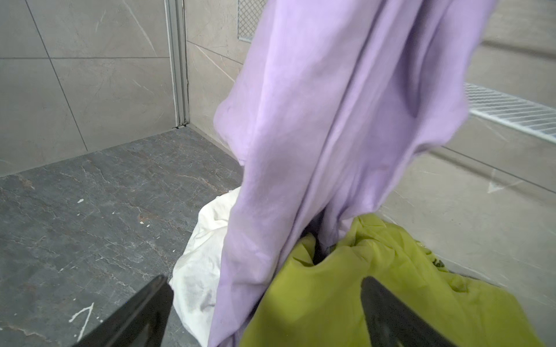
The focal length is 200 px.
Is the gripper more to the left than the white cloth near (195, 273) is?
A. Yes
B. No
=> B. No
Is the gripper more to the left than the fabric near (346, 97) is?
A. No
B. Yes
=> B. Yes
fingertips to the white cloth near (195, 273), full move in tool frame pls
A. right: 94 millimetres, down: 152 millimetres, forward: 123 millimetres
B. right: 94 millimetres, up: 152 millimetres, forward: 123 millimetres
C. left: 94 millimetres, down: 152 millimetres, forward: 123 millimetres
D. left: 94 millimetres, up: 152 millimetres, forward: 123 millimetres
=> C. left: 94 millimetres, down: 152 millimetres, forward: 123 millimetres
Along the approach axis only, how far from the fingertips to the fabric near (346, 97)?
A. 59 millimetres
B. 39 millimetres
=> B. 39 millimetres
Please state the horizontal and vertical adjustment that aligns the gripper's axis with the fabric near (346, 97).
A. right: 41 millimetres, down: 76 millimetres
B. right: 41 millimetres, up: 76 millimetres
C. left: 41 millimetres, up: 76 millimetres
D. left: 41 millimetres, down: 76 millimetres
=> B. right: 41 millimetres, up: 76 millimetres
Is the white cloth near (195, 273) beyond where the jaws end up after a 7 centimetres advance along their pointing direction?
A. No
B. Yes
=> B. Yes
